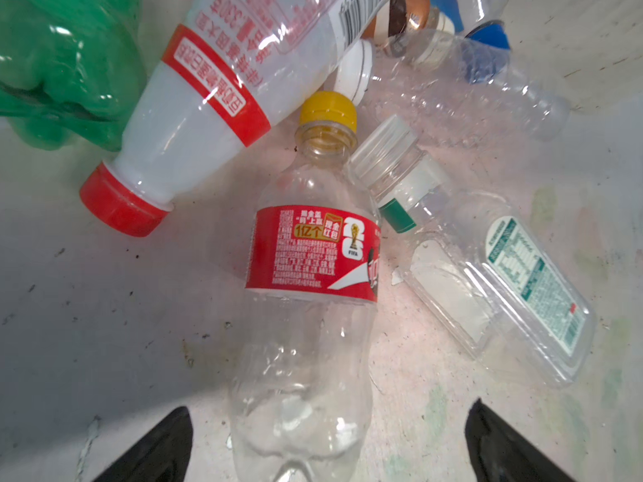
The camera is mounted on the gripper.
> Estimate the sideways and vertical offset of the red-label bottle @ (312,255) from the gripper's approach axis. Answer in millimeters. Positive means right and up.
(-5, 40)
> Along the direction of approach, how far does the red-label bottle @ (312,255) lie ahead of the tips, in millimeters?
33
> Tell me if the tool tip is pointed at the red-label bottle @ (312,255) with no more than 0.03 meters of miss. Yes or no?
No
